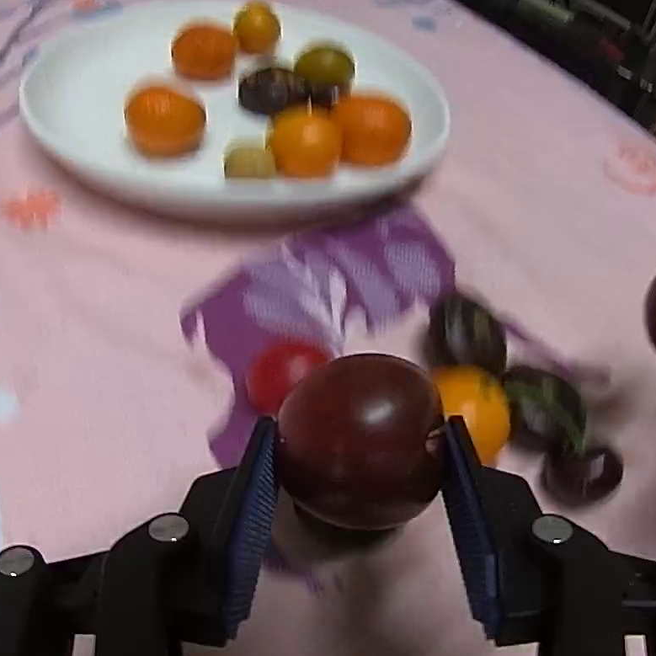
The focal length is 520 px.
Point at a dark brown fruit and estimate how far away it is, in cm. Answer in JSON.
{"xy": [358, 462], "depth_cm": 9.6}
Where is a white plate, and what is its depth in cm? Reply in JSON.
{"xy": [82, 78], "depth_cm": 27.2}
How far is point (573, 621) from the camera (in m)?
0.06
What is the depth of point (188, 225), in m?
0.23
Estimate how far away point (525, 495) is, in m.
0.09
